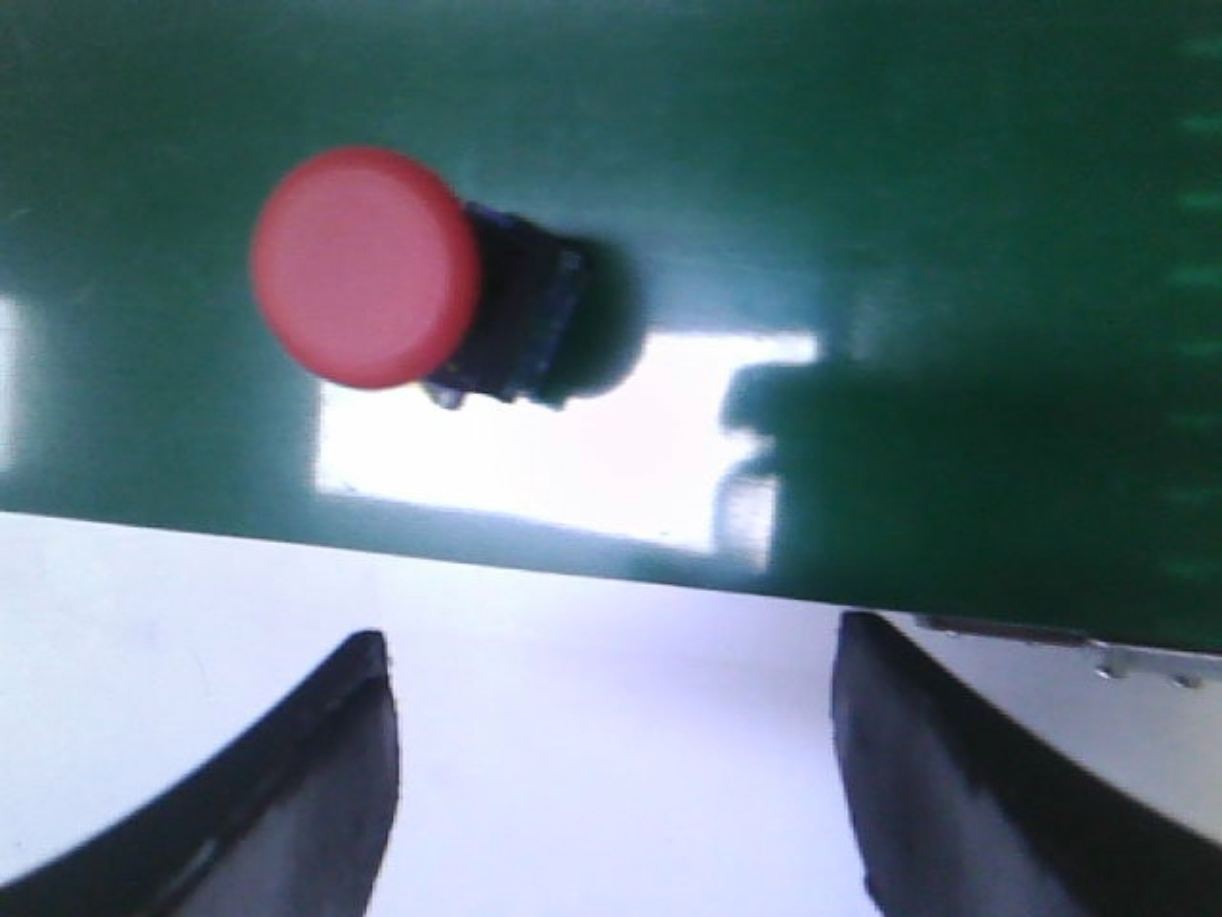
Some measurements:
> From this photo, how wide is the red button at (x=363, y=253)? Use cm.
3.9
